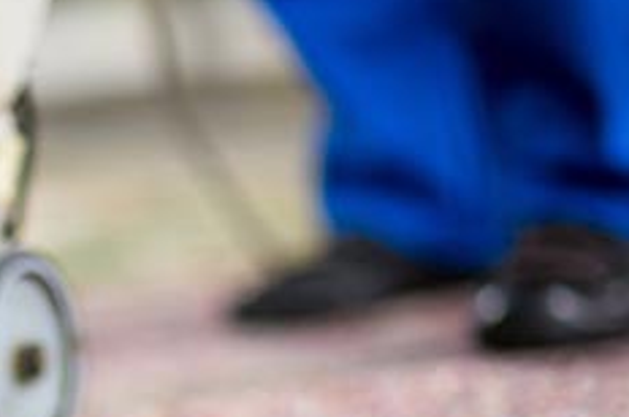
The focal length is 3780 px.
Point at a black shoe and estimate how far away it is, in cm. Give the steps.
Position in the image: (342, 285)
Edge pixels: (234, 307), (470, 274)
Size in pixels = √((470 - 234)² + (307 - 274)²) = 238 px
Real size ≈ 20.7 cm
Depth = focal length · real size / size in pixels = 3780 · 20.7 / 238 = 328.8 cm
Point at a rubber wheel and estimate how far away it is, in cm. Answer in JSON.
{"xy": [14, 361], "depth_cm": 224.0}
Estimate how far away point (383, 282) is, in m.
3.317
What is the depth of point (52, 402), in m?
2.275
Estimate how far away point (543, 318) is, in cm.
281.6
